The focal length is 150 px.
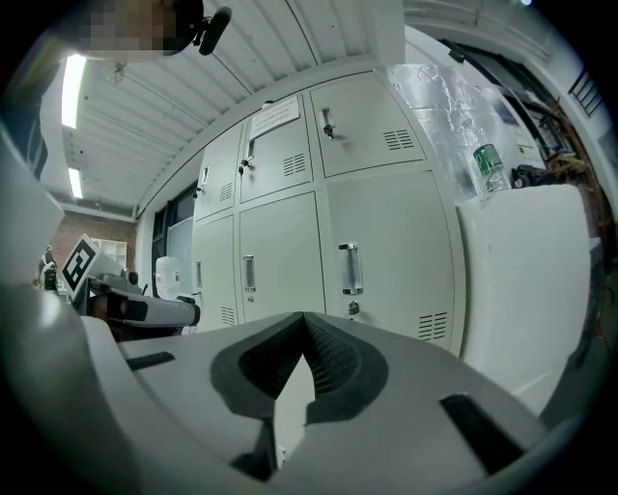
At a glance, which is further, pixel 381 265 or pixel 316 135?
pixel 316 135

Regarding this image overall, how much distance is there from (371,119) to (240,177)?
0.464m

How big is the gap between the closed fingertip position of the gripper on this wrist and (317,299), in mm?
245

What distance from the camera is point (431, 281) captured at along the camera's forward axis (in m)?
0.246

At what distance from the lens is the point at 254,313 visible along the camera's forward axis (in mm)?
398

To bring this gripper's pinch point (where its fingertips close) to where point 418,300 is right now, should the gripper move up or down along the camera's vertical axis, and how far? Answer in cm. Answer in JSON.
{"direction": "down", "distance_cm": 6.7}

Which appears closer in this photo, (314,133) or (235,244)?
(314,133)

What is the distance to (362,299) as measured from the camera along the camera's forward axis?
11.67 inches

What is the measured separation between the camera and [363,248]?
30.7 cm

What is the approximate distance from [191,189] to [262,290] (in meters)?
2.809

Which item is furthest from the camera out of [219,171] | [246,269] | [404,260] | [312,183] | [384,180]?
[219,171]

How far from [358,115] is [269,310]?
0.622m

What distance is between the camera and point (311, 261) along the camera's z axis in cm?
34.9

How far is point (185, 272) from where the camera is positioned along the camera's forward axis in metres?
1.900

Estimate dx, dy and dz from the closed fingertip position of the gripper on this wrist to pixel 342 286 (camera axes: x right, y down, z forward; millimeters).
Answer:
(86, 45, 209)

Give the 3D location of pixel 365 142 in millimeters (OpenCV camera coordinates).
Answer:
(153, -264, 323)

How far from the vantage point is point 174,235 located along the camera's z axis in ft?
7.290

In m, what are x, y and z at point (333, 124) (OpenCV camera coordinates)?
(0.079, -0.356, 0.361)

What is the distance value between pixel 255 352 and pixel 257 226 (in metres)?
0.398

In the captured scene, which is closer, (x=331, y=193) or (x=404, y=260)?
(x=404, y=260)

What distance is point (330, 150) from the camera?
14.08 inches

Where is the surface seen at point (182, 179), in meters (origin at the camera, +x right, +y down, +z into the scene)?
(-2.137, -1.093, 1.918)

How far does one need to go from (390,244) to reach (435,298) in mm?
154

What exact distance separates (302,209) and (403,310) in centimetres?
33.6

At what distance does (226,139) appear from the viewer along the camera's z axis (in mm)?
558

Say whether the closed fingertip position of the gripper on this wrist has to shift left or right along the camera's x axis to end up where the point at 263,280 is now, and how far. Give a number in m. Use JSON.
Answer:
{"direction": "left", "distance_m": 0.117}

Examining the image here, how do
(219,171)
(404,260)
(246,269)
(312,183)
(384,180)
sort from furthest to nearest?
(219,171)
(246,269)
(312,183)
(384,180)
(404,260)
